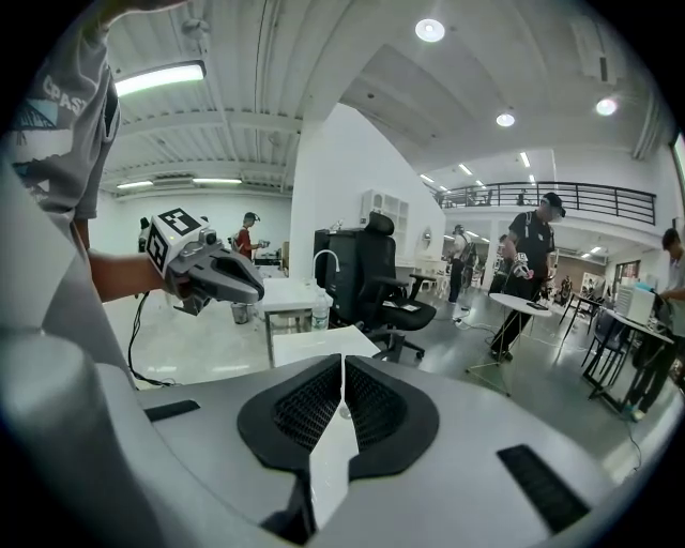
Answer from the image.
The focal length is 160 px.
<question>Seen from the camera, which is farther off, the surface at (366, 229) or the surface at (219, 180)?</question>
<answer>The surface at (219, 180)</answer>
<question>Find out if the surface at (370, 249) is farther than 0.6 m from the camera
Reply YES or NO.</question>
<answer>YES</answer>
<question>Please estimate how far the surface at (254, 169) lies from the surface at (209, 242).</question>
<answer>3.88 m</answer>
